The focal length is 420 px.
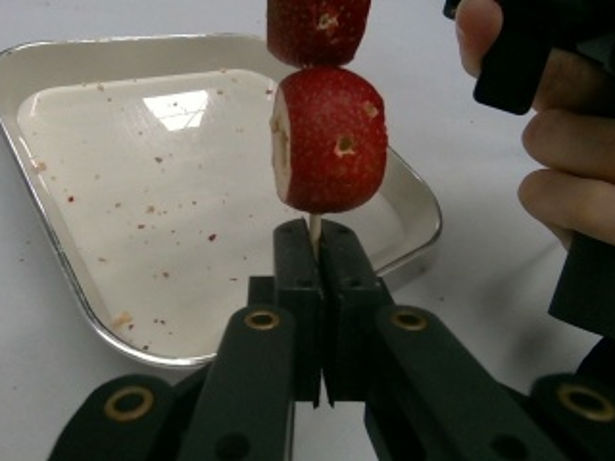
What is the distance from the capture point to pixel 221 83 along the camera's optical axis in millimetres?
214

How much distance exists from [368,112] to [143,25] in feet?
0.667

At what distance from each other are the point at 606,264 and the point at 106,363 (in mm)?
138

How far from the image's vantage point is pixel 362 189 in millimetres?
82

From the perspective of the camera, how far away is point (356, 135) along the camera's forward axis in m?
0.078

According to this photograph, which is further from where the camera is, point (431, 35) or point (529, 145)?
point (431, 35)

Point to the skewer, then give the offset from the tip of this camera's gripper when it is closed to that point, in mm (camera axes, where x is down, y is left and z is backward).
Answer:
(314, 231), offset (-6, -2, 18)

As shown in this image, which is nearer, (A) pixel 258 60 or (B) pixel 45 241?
(B) pixel 45 241

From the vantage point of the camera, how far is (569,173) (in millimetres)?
121

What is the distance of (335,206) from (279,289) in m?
0.020

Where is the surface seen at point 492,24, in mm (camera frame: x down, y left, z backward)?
(-66, -59, -138)

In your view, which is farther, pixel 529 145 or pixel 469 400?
pixel 529 145

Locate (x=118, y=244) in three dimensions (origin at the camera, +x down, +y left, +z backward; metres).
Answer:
(0.005, 0.064, -0.134)

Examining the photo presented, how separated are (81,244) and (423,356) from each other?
11.3cm

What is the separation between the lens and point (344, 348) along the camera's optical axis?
0.247 ft

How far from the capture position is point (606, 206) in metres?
0.109

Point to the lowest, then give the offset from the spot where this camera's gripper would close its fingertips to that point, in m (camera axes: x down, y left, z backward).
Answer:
(331, 139), offset (-0.023, -0.005, 0.036)

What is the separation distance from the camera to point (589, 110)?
13.2 centimetres

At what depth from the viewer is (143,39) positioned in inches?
7.25
